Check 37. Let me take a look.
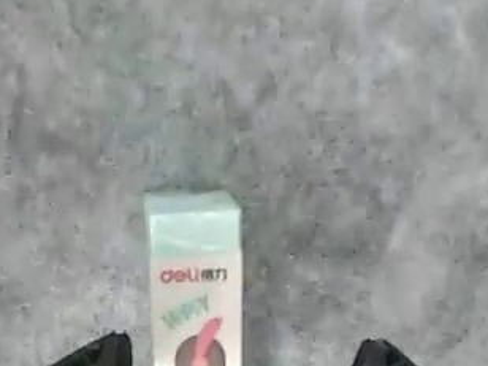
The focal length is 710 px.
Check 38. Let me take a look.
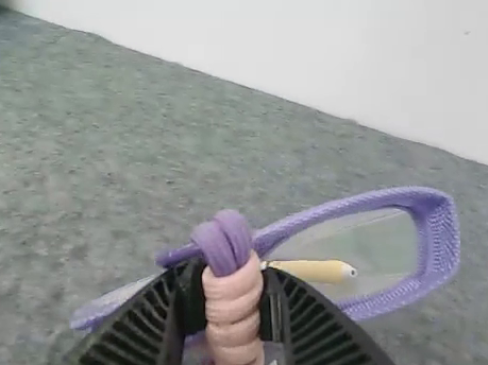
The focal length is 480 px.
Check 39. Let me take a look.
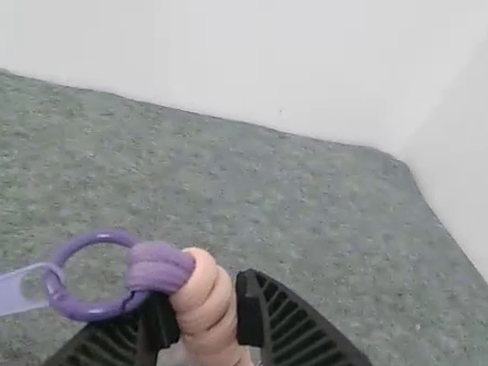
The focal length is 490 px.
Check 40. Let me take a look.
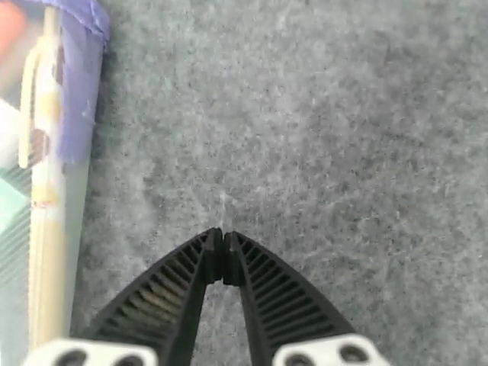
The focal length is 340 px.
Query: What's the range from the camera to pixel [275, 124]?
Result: 14.0 centimeters
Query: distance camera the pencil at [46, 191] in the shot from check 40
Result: 12.0 centimeters
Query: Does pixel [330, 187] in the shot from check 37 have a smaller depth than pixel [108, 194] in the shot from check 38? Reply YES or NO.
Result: YES
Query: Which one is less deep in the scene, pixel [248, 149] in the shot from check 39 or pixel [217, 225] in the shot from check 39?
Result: Pixel [217, 225] in the shot from check 39
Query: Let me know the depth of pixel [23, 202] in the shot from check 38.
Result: 37.4 centimeters
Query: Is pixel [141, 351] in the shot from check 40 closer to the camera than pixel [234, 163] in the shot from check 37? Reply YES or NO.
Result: YES
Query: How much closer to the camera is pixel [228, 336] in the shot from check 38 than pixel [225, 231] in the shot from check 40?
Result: 2.0 centimeters
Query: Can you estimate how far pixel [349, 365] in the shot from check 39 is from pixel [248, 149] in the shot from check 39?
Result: 47.2 centimeters
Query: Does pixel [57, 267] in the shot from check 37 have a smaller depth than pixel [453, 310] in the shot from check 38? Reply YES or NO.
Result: YES
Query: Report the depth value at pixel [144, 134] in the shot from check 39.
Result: 49.4 centimeters
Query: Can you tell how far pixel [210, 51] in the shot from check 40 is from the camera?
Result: 14.4 centimeters
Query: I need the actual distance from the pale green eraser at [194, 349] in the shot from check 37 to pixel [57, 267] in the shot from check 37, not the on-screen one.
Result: 3.4 centimeters
